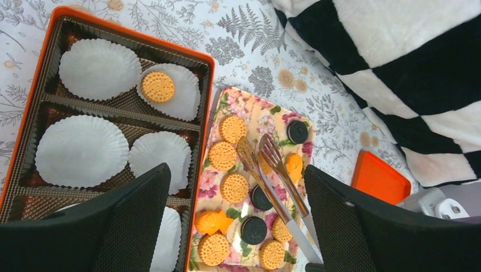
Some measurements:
Horizontal side of the black cookie located at <254, 226> where the fingertips appear: left
Relative to the gripper, the round tan cookie located at <214, 246> is on the left.
Vertical direction of the black cookie located at <254, 226> from the floral tray located at <268, 118> in the frame: down
The translation of the floral tray located at <268, 118> that puts it where the round tan cookie located at <214, 246> is, in camera coordinates, is 91 millimetres left, 202 millimetres down and 89 millimetres back.
